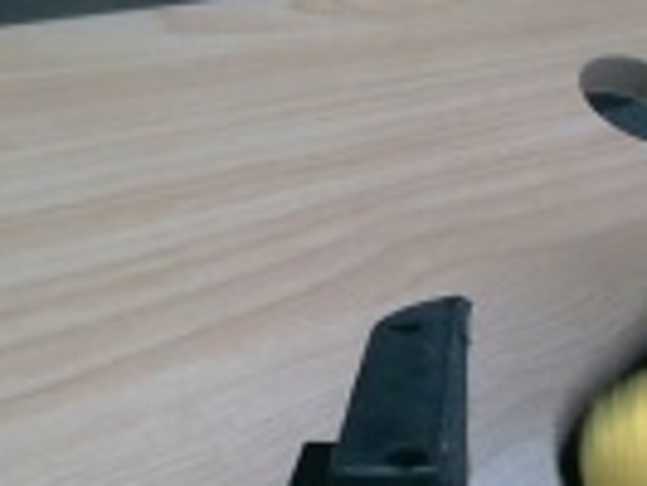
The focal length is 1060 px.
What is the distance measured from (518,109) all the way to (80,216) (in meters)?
0.150

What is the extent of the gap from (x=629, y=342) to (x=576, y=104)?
0.108m

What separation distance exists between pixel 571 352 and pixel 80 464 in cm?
12.8

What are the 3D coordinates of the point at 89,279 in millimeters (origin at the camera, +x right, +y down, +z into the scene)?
(-55, 9, 267)

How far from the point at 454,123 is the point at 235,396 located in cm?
13.3

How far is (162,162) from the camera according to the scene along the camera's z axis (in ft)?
0.987

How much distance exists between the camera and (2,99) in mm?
308

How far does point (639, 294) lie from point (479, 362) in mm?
62

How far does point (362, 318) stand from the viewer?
0.897 ft

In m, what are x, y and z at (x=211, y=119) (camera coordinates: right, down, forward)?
(-0.031, -0.035, 0.318)

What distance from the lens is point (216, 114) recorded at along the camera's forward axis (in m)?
0.320

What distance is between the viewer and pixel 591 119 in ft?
1.171

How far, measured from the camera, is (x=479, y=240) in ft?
0.993

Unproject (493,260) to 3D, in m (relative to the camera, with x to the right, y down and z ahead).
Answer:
(0.049, 0.005, 0.298)

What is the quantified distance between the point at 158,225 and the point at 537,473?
0.116 metres

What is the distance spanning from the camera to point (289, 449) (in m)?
0.241

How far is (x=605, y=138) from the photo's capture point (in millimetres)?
351

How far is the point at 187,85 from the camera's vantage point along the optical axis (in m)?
0.327
